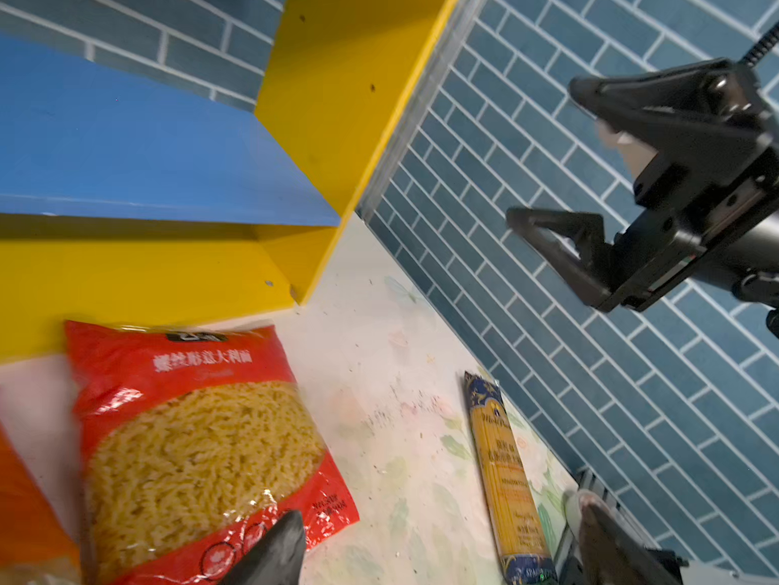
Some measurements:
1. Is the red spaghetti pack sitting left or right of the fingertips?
left
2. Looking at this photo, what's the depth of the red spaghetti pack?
~0.263 metres
